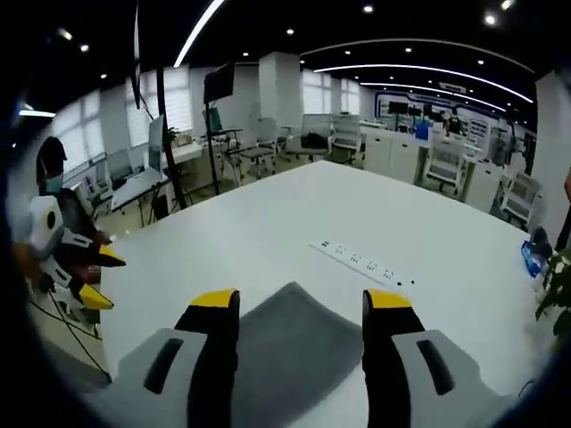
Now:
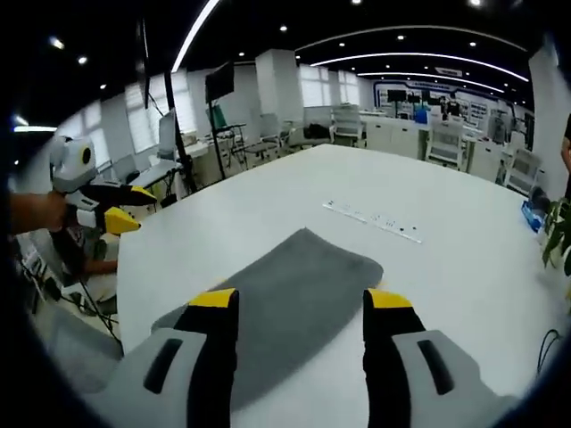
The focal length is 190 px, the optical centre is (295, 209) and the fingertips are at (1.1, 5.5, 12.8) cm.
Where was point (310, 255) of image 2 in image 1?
[298, 316]
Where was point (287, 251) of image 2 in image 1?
[276, 308]
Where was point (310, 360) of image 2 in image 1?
[302, 418]
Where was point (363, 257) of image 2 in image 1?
[354, 324]
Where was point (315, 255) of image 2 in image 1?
[302, 316]
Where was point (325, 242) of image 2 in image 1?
[315, 301]
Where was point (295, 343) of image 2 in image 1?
[288, 401]
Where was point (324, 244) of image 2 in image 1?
[314, 304]
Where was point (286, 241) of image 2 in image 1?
[275, 296]
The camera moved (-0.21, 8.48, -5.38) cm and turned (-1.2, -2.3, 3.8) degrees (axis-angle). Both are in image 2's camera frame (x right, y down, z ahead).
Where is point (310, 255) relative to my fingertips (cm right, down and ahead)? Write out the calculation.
Match in image 1: (298, 316)
Lens distortion: too large to triangulate
Estimated depth ~ 33.7 cm
Right of the camera ~ 2.9 cm
Down from the camera ~ 8.3 cm
Offset = (right, down, depth) - fingertips = (2.9, 8.3, 33.7) - (1.1, 5.5, 12.8) = (1.8, 2.8, 20.9) cm
Is that point where the fingertips would close? no
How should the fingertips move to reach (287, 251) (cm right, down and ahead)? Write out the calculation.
Match in image 1: (276, 308)
Lens distortion: too large to triangulate
Estimated depth ~ 35.6 cm
Right of the camera = (x - centre x) * depth / focal length = (287 - 295) * 35.6 / 190 = -1.5 cm
Down from the camera = (y - centre y) * depth / focal length = (251 - 209) * 35.6 / 190 = 7.9 cm
Offset = (right, down, depth) - fingertips = (-1.5, 7.9, 35.6) - (1.1, 5.5, 12.8) = (-2.6, 2.4, 22.8) cm
Is that point where the fingertips would close? no
